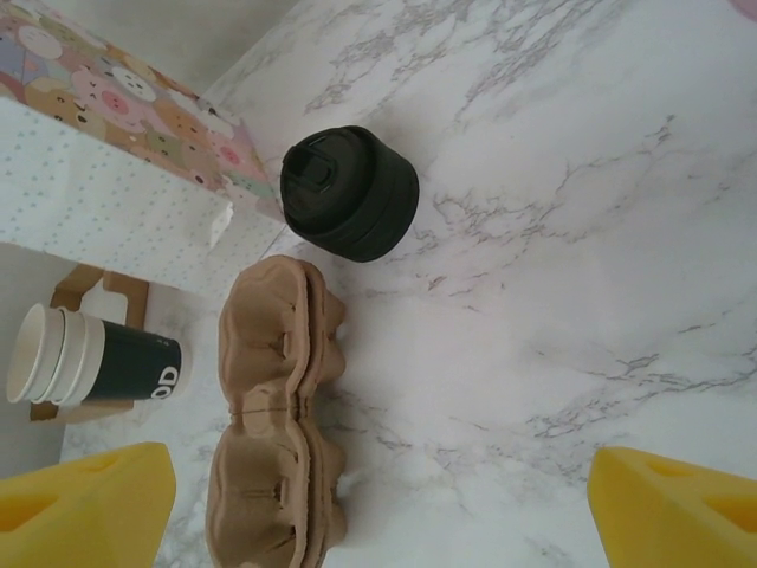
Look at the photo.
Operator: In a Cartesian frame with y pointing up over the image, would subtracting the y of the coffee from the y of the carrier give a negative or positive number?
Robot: negative
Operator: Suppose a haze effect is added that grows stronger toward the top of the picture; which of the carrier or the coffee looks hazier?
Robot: the coffee
